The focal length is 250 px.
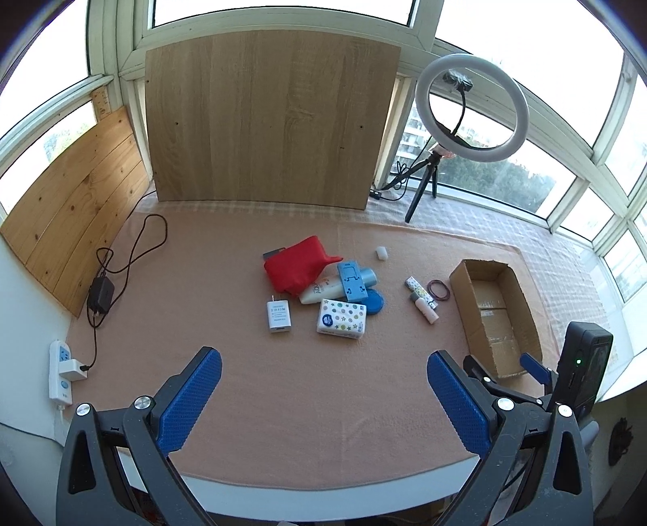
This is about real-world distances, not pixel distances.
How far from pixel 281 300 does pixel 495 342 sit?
477mm

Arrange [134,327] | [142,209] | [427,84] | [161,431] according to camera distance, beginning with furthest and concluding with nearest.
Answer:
1. [142,209]
2. [427,84]
3. [134,327]
4. [161,431]

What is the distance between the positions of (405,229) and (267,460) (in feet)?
1.95

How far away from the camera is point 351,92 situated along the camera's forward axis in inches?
16.68

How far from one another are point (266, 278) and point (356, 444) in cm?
34.8

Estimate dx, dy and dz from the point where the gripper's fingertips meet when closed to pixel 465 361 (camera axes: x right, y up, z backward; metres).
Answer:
(0.159, -0.066, -0.107)

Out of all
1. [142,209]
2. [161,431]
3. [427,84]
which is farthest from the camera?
[142,209]

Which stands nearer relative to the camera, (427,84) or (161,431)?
(161,431)

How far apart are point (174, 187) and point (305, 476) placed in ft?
2.37

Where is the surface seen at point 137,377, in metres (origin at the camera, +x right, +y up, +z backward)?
(-0.341, -0.193, -0.334)

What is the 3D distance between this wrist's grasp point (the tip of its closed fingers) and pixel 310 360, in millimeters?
303

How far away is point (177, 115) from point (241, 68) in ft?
0.63

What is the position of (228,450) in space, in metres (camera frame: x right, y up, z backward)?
(-0.152, -0.282, -0.304)

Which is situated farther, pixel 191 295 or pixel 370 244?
pixel 370 244

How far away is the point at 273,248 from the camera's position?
20.95 inches

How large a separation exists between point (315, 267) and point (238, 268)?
0.533 feet

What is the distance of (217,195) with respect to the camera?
0.59m

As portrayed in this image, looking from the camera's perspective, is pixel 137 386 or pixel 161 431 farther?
pixel 137 386

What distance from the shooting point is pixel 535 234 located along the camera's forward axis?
0.75m

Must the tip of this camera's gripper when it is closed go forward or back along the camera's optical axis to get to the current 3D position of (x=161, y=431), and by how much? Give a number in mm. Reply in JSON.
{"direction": "back", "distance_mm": 75}

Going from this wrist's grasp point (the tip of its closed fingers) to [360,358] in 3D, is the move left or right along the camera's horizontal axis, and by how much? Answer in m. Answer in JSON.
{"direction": "right", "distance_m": 0.063}

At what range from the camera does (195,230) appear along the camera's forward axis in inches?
21.13

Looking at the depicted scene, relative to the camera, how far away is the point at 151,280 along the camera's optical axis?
0.45 metres

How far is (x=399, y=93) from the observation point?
1.638 feet

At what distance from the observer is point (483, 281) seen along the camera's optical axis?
54.4 cm

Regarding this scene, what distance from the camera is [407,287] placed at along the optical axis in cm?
51.6

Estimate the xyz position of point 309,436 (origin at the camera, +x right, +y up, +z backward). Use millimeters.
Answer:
(-23, -260, -337)
